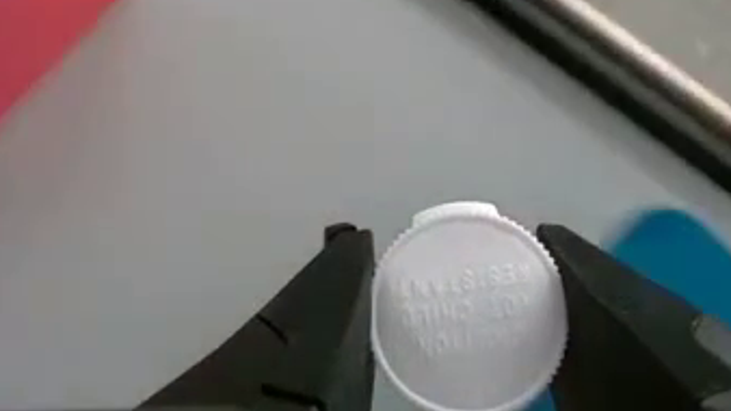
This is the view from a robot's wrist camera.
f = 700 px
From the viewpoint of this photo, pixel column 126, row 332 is 265 millimeters away.
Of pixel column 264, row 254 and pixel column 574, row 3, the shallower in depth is pixel column 264, row 254.
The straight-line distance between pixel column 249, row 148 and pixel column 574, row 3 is 166 millimeters.
